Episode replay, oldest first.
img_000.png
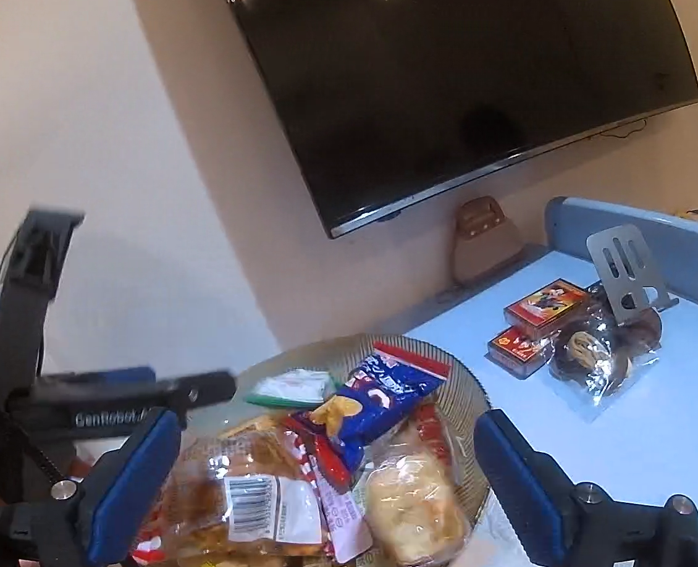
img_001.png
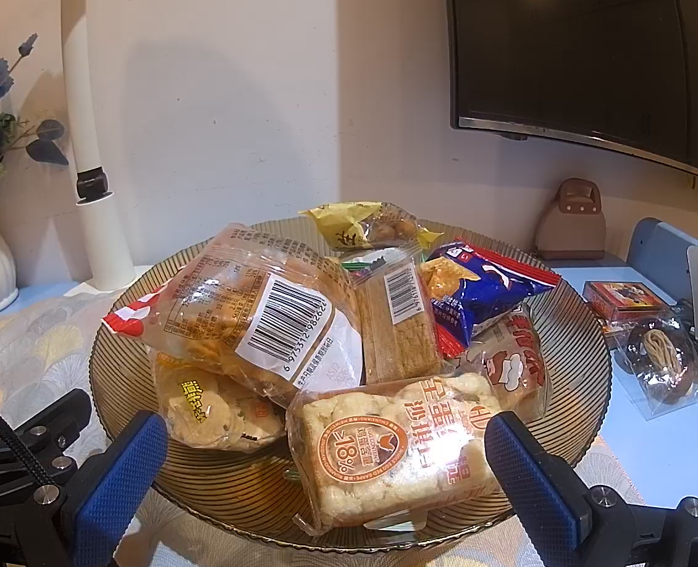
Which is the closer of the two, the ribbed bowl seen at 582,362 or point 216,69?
The ribbed bowl seen at 582,362
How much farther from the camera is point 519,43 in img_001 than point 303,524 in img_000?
6.6 cm
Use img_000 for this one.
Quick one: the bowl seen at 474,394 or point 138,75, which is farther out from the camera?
Point 138,75
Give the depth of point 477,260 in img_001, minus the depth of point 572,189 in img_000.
-32.8 cm
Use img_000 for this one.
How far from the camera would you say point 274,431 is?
Approximately 23.8 cm
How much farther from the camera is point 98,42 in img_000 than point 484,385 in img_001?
16.2 cm
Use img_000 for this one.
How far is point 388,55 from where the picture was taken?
Approximately 30.5 cm
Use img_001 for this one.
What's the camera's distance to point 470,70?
Approximately 26.6 cm
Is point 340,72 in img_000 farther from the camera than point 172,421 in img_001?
Yes
